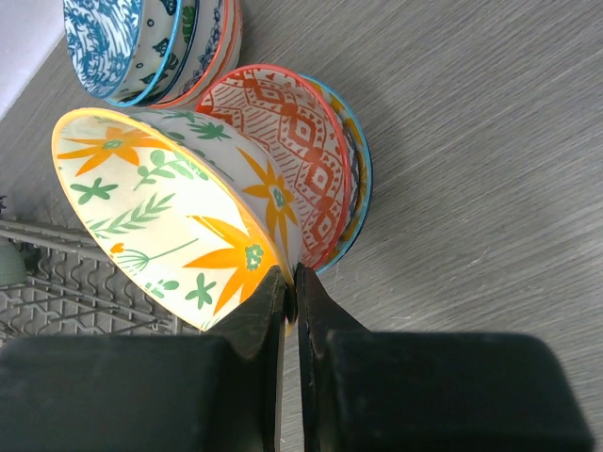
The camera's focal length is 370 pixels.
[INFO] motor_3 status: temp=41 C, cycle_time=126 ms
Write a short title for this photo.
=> Gripper Lifting a Floral Bowl
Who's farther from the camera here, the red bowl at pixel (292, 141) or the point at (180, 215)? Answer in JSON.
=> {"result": "red bowl at pixel (292, 141)"}
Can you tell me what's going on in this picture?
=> A dark gripper is holding a white bowl with orange flowers and green leaves over other patterned bowls on a grey wood-grain surface.
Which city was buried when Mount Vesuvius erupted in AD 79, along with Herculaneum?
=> Pompeii was buried in that eruption.
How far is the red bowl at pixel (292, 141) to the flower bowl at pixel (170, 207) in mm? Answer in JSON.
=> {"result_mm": 85}
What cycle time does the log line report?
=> 126 ms
